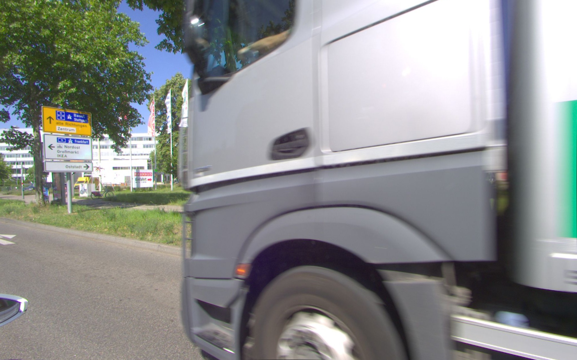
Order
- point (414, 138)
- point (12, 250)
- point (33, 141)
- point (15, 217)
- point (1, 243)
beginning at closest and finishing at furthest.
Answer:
point (414, 138) → point (12, 250) → point (1, 243) → point (15, 217) → point (33, 141)

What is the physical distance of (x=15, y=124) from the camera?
13.1m

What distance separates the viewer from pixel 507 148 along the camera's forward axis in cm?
124

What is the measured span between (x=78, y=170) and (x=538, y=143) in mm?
17674

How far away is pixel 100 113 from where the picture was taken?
18.8 meters

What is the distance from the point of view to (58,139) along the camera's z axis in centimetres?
1402

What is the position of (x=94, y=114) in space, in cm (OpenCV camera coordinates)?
(-1100, -387, 1672)

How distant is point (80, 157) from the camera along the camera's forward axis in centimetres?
1471

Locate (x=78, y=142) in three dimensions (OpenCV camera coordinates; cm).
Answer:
(-1044, -203, 1462)

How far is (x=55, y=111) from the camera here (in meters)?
13.9

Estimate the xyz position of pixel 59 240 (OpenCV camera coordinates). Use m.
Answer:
(-6.55, 1.51, 8.43)

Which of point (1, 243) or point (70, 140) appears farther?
point (70, 140)

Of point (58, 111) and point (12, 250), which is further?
point (58, 111)

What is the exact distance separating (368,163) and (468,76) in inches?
23.7

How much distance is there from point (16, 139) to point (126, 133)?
523 centimetres

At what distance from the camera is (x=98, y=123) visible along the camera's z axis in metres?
20.0

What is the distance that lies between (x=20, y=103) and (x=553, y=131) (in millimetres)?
22179

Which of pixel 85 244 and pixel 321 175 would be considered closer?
pixel 321 175

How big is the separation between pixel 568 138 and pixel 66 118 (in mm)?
17903

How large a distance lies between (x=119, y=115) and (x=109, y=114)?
133cm

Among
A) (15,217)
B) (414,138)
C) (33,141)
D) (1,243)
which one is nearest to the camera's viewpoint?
(414,138)

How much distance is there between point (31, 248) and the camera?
7261mm

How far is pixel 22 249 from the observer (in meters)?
7.10
